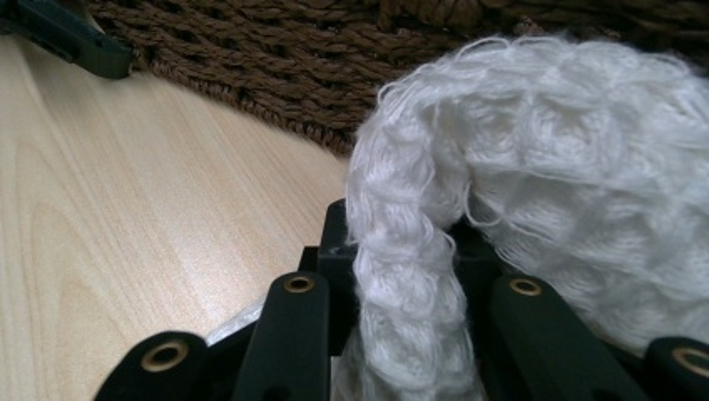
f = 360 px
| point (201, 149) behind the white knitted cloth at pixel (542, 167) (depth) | 85mm |
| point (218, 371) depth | 63mm |
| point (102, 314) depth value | 124mm |
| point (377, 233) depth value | 75mm |
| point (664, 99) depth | 68mm |
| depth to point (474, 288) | 78mm |
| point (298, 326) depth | 61mm |
